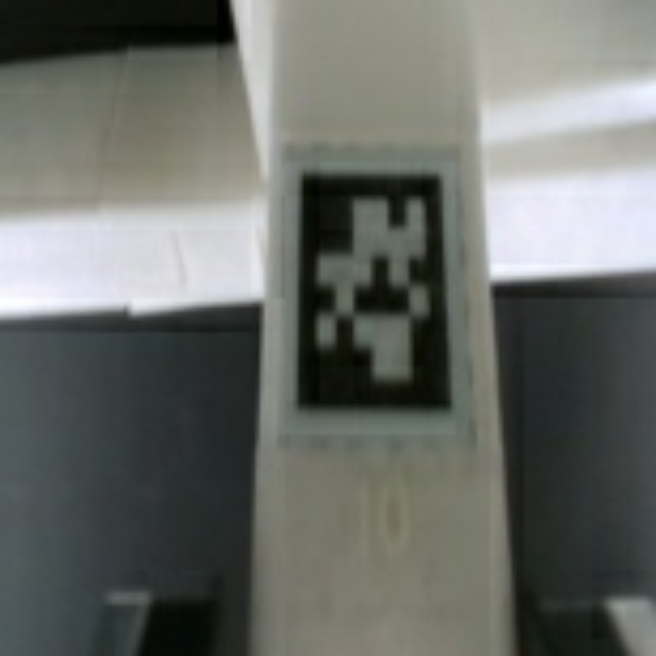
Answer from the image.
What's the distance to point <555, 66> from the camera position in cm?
14 cm

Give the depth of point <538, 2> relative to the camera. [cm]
15 cm

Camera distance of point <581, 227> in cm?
15 cm

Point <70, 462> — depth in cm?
27 cm

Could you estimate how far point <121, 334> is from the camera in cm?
23 cm

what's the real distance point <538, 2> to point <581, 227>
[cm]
3 cm

